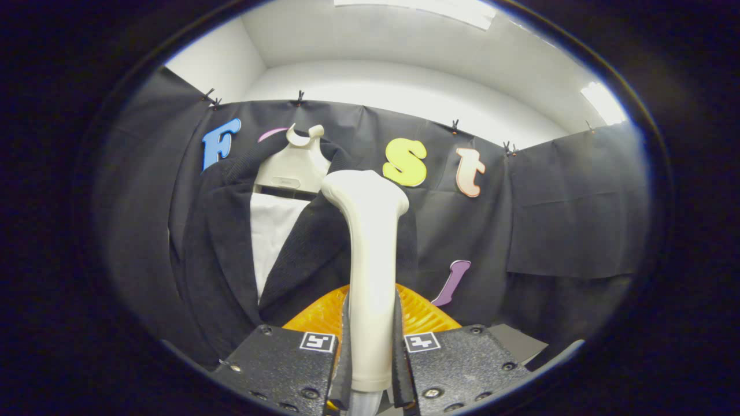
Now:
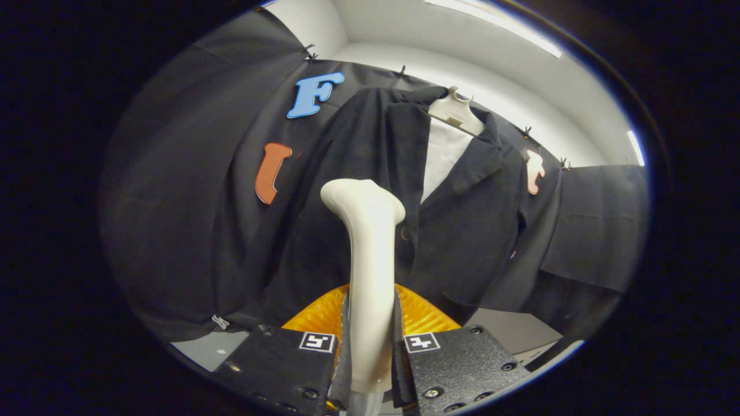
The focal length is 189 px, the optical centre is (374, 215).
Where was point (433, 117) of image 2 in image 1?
[260, 190]
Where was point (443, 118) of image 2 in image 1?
[274, 186]
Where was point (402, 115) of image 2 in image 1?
[217, 212]
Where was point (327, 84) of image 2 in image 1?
[227, 135]
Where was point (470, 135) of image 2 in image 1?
[303, 201]
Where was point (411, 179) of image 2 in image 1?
[240, 287]
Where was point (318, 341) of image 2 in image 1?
on the gripper
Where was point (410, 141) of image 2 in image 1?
[229, 243]
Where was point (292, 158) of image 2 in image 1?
hidden
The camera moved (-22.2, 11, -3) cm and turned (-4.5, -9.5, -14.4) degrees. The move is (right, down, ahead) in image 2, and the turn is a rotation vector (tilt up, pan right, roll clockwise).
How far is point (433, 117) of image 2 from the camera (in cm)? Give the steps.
Match in image 1: (260, 190)
Lens distortion: too large to triangulate
Depth ≈ 29.8 cm
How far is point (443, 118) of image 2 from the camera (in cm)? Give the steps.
Match in image 1: (274, 186)
Lens distortion: too large to triangulate
Depth ≈ 29.9 cm
